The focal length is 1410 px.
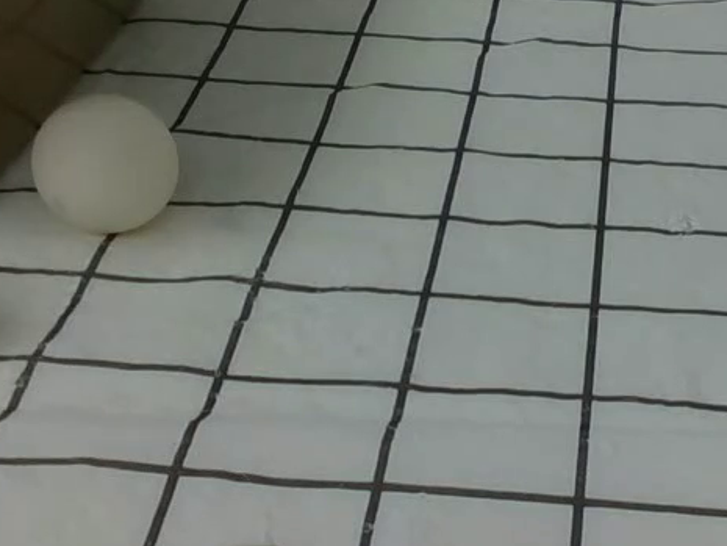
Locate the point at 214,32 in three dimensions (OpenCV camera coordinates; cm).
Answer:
(-5.9, -9.7, 58.8)

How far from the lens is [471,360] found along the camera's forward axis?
40.6 centimetres

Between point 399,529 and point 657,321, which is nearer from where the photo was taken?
point 399,529

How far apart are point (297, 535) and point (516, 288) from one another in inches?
4.73

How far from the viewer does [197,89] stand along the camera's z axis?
0.549m

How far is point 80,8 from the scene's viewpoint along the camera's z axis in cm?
53.3

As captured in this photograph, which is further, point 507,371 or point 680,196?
point 680,196

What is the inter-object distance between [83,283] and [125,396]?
0.059 m

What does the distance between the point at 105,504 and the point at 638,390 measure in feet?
0.474

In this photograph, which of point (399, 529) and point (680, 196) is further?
point (680, 196)

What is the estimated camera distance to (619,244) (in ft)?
1.486

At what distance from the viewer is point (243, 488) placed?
36.6 cm

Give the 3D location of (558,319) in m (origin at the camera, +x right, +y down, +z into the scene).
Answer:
(0.058, 0.014, 0.420)

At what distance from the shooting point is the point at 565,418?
0.383 meters

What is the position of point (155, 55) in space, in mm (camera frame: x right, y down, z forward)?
(-80, -85, 573)

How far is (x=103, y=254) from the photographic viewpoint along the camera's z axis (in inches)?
18.06

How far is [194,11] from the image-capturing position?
1.985 feet

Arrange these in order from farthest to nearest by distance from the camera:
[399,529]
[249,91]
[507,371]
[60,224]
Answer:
[249,91]
[60,224]
[507,371]
[399,529]

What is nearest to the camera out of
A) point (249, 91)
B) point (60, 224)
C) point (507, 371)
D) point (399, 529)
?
point (399, 529)

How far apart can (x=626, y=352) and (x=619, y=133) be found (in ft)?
0.431

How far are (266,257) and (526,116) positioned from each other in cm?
12.7

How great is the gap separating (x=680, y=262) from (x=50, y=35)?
0.231 metres

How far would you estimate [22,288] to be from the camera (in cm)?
44.4
